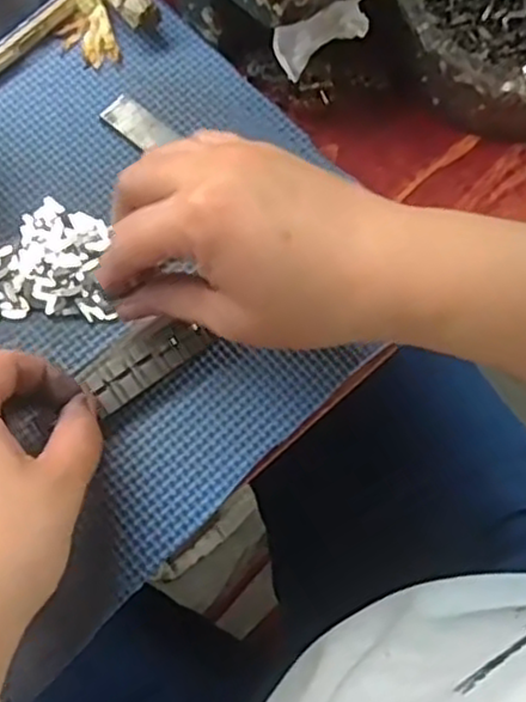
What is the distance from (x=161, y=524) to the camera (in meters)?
0.329

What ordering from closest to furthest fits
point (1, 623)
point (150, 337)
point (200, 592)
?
point (1, 623), point (150, 337), point (200, 592)

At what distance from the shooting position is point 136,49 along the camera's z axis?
0.395 m

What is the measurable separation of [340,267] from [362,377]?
0.102 m

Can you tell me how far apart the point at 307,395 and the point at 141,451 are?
7.9 cm

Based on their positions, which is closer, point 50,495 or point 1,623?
point 1,623

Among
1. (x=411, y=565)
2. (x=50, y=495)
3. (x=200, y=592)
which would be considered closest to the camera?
(x=50, y=495)

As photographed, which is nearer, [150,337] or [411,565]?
[150,337]

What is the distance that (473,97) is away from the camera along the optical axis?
0.389 meters

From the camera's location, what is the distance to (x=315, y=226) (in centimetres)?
26.6

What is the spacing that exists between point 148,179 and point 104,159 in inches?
3.63

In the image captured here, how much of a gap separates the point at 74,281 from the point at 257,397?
9.9 cm

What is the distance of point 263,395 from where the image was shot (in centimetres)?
35.1

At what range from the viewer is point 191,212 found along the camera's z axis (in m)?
0.262

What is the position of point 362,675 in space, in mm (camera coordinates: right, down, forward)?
(43, 142, 343)

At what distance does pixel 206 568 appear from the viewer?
41.45 inches

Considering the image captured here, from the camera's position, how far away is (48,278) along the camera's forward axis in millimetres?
346

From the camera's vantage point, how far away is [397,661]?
0.342 metres

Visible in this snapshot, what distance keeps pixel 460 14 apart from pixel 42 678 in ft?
1.198

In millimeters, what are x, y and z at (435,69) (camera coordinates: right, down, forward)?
(85, -140, 390)

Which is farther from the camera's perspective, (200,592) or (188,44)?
(200,592)

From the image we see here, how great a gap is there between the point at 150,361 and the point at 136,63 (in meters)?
0.165

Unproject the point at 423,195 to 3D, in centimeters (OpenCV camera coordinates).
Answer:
(8.1, -7.9, 40.0)
